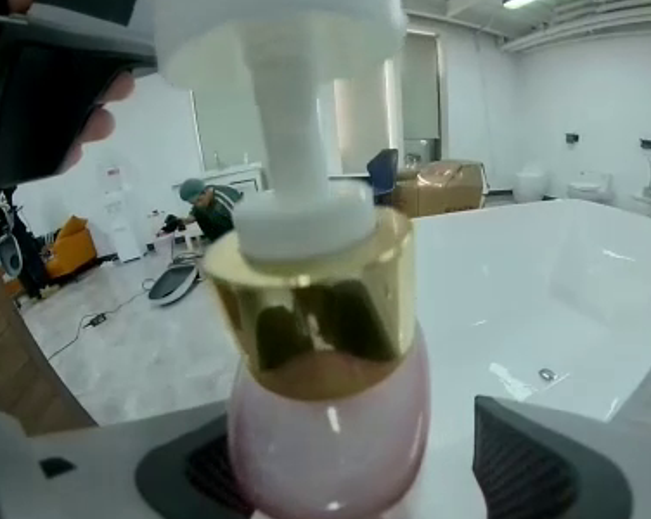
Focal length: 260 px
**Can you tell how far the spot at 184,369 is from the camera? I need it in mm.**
1211 mm

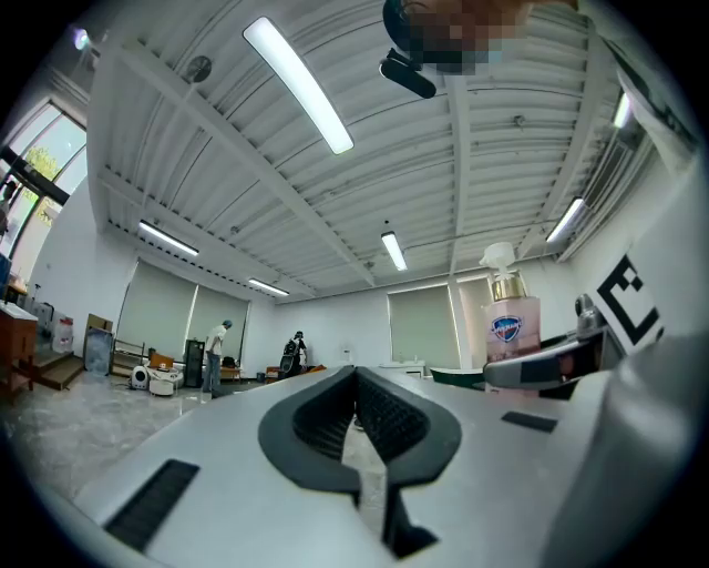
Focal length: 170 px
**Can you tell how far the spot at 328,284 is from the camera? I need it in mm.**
4799 mm

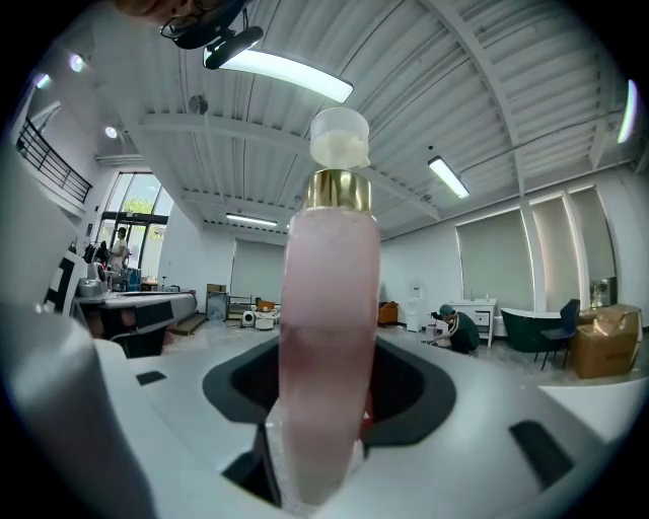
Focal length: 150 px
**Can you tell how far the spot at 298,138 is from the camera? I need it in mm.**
1607 mm

